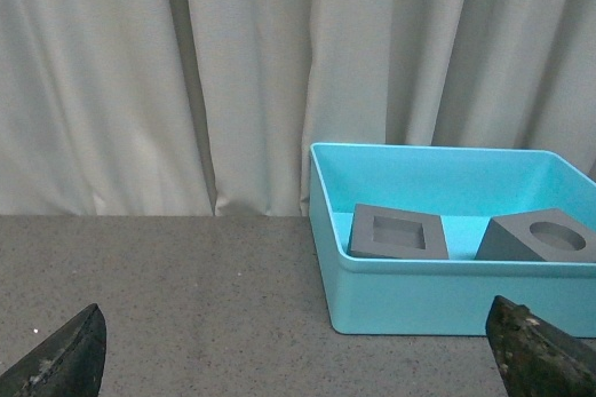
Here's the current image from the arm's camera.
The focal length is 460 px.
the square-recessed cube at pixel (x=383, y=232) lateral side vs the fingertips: right
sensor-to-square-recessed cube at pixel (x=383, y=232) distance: 475 mm
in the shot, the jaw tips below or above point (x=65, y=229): below
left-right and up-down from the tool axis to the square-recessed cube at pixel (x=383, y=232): right: 132 mm and down: 171 mm
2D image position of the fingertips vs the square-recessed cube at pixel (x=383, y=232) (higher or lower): lower
